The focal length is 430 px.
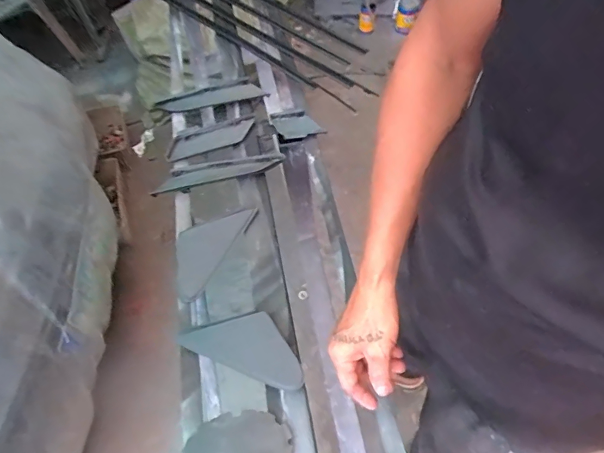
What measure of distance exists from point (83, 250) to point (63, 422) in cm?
40.5

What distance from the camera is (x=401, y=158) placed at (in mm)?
421

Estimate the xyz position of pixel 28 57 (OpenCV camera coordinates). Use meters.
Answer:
(-0.793, -0.489, 1.231)

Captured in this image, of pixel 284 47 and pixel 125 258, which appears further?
pixel 125 258

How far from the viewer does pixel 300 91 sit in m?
0.98

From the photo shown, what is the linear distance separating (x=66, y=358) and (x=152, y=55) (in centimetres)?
119.7

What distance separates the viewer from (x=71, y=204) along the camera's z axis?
3.502 feet

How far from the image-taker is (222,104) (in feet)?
2.68

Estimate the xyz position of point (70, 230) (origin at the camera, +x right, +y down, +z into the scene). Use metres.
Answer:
(-0.573, 0.010, 1.053)

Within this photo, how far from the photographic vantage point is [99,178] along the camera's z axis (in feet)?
5.01

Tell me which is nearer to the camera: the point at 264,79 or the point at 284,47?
the point at 284,47

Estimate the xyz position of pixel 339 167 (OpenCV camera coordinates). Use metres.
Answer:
(0.147, -0.230, 1.656)

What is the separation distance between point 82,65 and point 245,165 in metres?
1.64

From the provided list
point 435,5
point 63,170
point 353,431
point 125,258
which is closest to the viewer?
point 435,5

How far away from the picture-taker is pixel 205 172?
0.73m

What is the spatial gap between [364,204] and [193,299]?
3.771 ft

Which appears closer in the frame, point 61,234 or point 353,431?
point 353,431

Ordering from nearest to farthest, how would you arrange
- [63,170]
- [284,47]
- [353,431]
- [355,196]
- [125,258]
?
[353,431]
[284,47]
[63,170]
[125,258]
[355,196]

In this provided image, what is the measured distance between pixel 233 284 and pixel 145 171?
122.1 centimetres

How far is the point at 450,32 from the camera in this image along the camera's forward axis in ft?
1.16

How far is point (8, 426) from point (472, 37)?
97.6 centimetres

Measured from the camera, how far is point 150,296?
1.39m

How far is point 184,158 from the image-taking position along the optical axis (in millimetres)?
754
